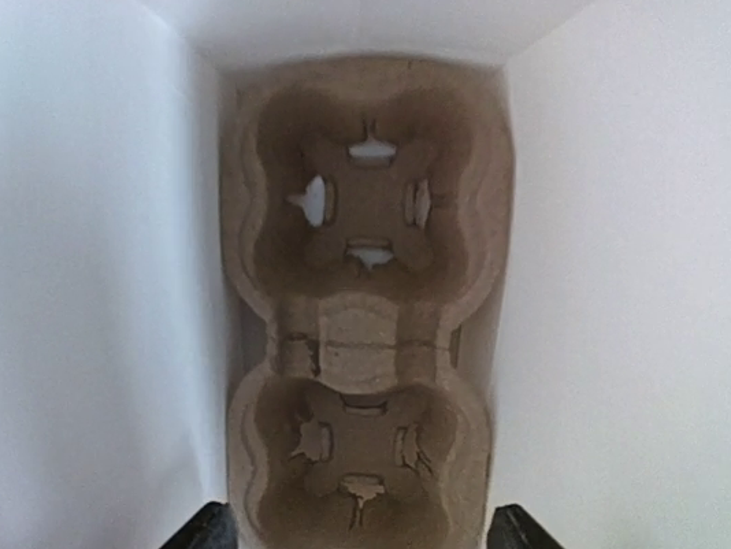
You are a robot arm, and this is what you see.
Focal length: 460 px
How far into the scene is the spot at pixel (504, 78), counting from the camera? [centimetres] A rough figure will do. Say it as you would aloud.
Fifteen centimetres
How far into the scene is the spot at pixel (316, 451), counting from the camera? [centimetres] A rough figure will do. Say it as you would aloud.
Twenty-one centimetres
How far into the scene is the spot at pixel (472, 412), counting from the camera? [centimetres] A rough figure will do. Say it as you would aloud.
Seventeen centimetres
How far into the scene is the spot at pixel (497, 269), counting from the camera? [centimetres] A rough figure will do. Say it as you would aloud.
Sixteen centimetres
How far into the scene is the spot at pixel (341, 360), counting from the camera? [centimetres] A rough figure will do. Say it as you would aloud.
Seventeen centimetres
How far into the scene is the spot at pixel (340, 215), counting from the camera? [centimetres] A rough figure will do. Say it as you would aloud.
Twenty centimetres
